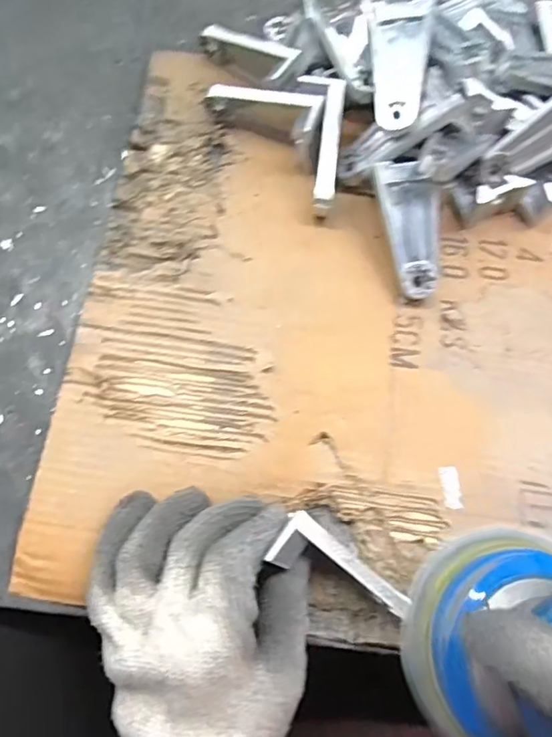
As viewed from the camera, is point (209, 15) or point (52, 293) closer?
point (52, 293)

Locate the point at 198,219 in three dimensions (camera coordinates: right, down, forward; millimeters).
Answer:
(-57, -109, 390)

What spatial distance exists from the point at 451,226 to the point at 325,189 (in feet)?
0.33

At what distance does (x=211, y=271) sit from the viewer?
1.235ft

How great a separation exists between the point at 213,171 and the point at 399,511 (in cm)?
28.1

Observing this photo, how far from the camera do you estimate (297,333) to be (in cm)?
36.3

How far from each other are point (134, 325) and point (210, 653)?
0.687ft

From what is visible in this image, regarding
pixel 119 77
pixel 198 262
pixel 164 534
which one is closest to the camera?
pixel 164 534

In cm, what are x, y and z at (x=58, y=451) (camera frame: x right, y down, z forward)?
(-13.5, 5.2, 33.1)

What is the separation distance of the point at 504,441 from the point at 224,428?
18.0cm

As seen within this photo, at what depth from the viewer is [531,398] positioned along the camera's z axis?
35.3 centimetres

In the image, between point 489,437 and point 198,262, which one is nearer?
point 489,437

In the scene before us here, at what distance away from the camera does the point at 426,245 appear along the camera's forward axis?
365 mm

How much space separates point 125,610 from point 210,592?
0.05m

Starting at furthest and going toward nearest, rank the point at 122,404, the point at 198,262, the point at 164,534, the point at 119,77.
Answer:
the point at 119,77, the point at 198,262, the point at 122,404, the point at 164,534

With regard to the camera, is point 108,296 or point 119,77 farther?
point 119,77

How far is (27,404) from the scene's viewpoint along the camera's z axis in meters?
0.34

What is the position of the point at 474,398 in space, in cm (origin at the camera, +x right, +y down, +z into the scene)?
(13.1, 2.0, 35.2)

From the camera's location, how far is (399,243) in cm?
36.4

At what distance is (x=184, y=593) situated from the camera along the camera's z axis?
26.4 cm

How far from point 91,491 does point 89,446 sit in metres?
0.03

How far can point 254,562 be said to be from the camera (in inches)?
10.72

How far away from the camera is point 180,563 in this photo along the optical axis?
271mm
